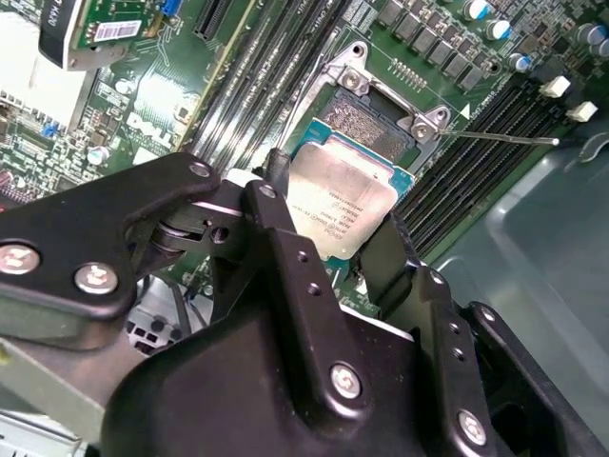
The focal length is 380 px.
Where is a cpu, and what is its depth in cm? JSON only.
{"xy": [344, 202], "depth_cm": 14.9}
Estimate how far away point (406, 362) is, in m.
0.088
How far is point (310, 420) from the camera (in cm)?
6.0
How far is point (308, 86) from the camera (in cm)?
19.6
